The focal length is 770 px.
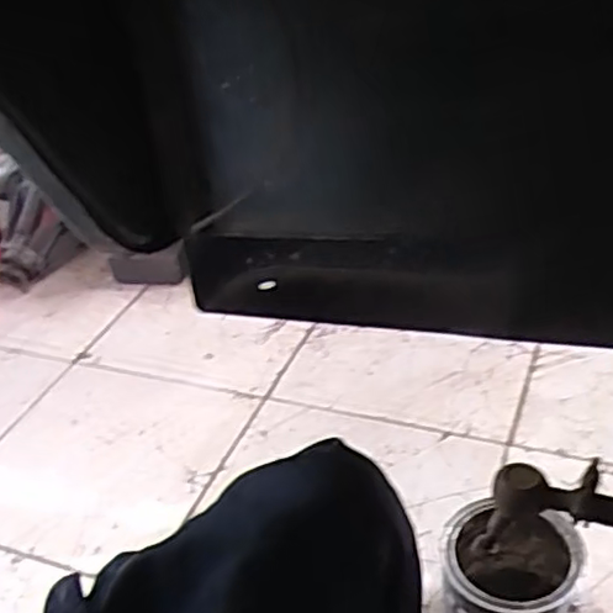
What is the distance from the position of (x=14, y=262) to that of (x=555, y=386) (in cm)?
103.4

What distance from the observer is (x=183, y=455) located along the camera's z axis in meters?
1.209

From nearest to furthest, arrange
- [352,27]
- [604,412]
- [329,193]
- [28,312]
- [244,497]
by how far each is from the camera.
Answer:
[352,27] < [244,497] < [329,193] < [604,412] < [28,312]

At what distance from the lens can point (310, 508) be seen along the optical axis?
42.2 cm

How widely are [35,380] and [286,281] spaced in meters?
0.861

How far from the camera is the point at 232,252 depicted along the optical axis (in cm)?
64.8

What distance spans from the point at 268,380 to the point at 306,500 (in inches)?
34.38

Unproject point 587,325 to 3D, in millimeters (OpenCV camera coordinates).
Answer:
(197, 13, 545)

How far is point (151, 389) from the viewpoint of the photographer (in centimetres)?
133.8

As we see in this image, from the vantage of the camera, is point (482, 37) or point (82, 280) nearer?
point (482, 37)

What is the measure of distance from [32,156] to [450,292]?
298mm

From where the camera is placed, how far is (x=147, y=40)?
0.483m

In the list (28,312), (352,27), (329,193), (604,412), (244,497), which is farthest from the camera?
(28,312)

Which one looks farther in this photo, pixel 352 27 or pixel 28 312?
pixel 28 312

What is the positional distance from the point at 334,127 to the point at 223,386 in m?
0.905

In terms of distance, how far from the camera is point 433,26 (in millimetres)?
380

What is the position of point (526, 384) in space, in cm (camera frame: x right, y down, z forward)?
(35.5, 12.6, 125.0)

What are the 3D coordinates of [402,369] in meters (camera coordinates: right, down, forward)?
(0.161, 0.106, 1.296)

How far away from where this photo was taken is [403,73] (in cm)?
41.1

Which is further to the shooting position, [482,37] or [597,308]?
[597,308]

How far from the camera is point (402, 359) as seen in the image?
52.00 inches

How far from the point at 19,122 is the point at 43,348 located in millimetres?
1127

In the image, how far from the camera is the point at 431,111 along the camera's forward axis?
1.426 ft
